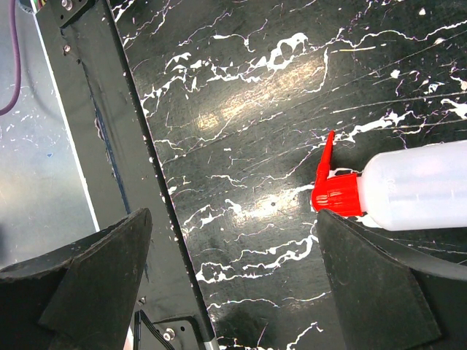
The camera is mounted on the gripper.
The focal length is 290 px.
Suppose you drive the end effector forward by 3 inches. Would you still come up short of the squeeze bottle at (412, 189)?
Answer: no
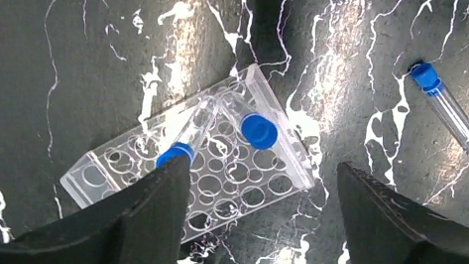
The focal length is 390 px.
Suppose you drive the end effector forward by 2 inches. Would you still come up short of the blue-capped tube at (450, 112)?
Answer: yes
